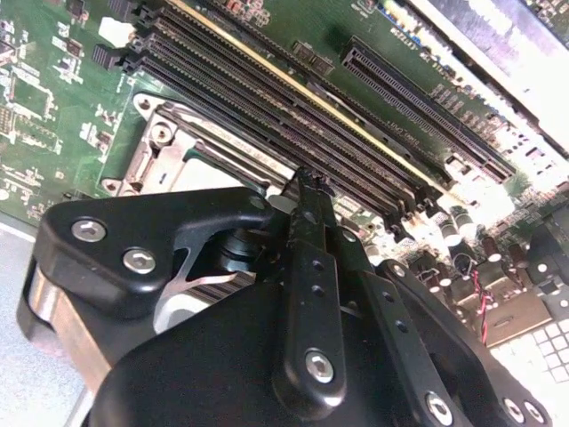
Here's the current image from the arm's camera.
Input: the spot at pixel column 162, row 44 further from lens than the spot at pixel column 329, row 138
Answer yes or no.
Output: No.
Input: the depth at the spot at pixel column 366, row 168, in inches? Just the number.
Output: 6.4
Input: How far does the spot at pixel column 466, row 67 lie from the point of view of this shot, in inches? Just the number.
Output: 2.7
